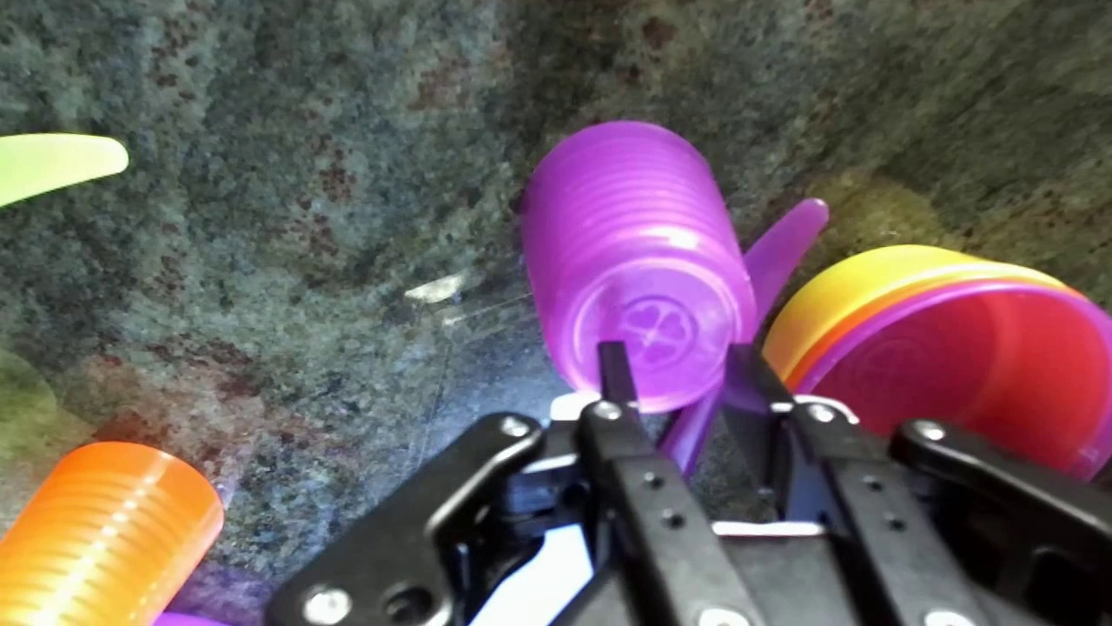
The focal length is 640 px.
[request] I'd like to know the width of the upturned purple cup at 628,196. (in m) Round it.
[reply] Approximately 0.06 meters
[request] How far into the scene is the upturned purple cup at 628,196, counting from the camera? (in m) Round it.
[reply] Approximately 0.17 meters
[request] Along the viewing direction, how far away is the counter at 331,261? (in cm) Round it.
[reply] Approximately 25 centimeters
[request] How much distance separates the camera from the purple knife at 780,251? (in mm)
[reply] Approximately 250 millimeters
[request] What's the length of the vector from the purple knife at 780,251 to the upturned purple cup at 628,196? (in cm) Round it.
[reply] Approximately 10 centimeters
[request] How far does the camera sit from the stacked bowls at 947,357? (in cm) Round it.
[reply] Approximately 26 centimeters
